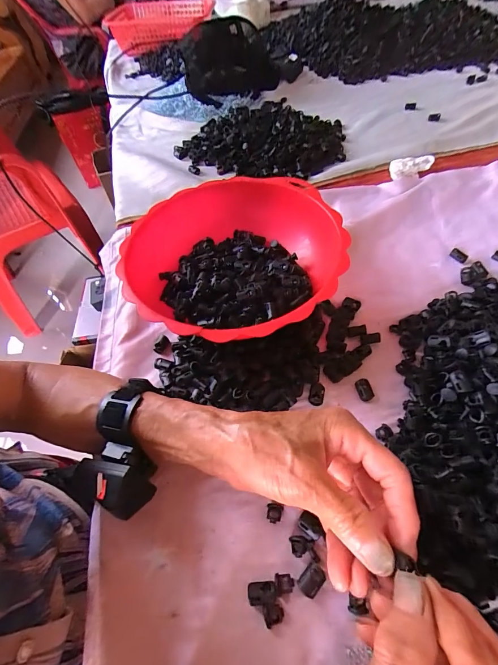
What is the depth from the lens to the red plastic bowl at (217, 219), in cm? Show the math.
Edges: (116, 264), (349, 262)
Actual size parallel to the image plane ≈ 27.2 cm
Size in the image = √((349 − 116)² + (264 − 262)²) = 233 px
Focal length ≈ 320 px
Depth = focal length × actual size / size in the image = 320 × 27.2 / 233 = 37.4 cm
